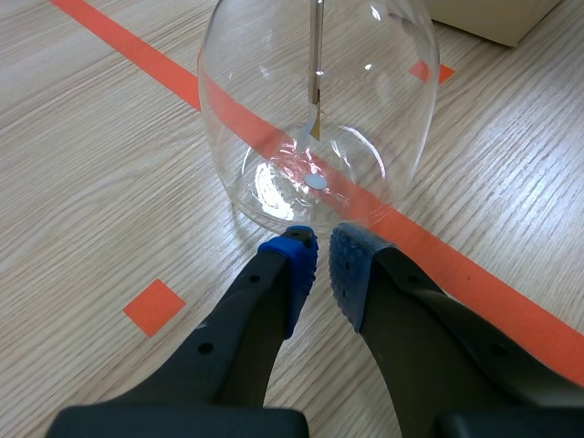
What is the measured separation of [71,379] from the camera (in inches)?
5.63

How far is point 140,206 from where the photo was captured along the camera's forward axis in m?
0.186

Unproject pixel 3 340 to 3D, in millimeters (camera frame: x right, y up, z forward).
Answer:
(-126, -49, 153)

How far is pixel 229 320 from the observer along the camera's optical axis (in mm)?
74

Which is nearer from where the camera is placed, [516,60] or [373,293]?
[373,293]

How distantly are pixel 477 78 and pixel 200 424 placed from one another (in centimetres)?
24.8

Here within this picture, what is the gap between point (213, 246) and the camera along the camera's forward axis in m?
0.171

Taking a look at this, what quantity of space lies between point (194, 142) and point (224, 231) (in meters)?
0.065

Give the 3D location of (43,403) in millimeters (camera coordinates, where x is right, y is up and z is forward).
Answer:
(-98, -69, 139)

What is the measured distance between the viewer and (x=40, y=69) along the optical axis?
0.258 meters

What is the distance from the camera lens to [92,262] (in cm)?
17.1

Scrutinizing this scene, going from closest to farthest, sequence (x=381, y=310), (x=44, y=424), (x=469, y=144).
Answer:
(x=381, y=310)
(x=44, y=424)
(x=469, y=144)

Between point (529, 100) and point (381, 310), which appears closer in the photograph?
point (381, 310)

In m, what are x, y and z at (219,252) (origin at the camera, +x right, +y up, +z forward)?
(-0.036, -0.012, 0.169)

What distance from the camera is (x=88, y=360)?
14.6cm

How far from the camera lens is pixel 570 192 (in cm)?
17.4

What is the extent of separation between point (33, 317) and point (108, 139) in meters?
0.109

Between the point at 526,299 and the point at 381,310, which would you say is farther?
the point at 526,299

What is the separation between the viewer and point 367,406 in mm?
131

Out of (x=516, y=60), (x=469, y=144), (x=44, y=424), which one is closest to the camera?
(x=44, y=424)

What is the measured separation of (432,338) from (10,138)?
0.265 meters

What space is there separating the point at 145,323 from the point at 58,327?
0.128ft

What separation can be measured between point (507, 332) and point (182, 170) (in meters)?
0.173
